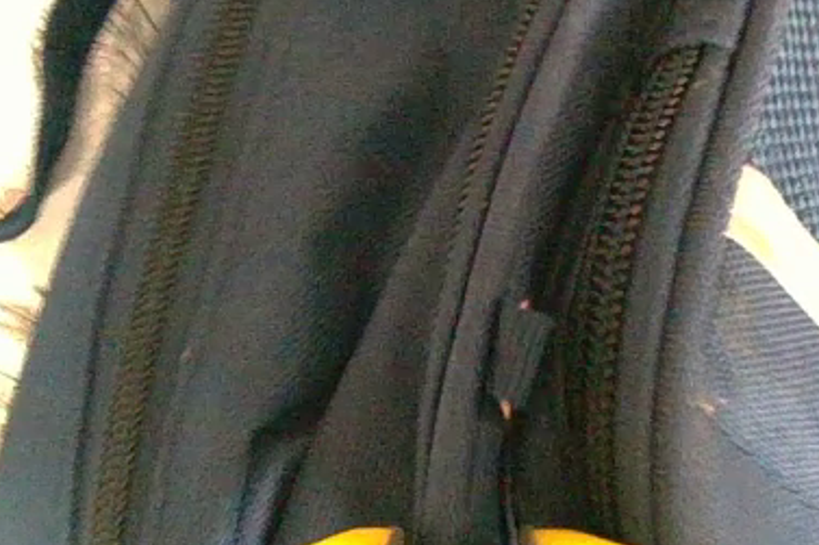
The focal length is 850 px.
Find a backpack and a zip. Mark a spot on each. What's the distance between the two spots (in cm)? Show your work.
Backpack: at (624, 148), depth ≈ 9.9 cm
Zip: at (594, 322), depth ≈ 9.6 cm
Difference in the image plane ≈ 2.1 cm
Depth difference = 9.9 - 9.6 = 0.3 cm
Straight-line distance = √(difference in the image plane² + depth difference²) = √(2.1² + 0.3²) = 2.1 cm
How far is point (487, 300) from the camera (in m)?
0.098
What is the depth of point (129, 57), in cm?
17.3
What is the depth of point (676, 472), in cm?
9.2
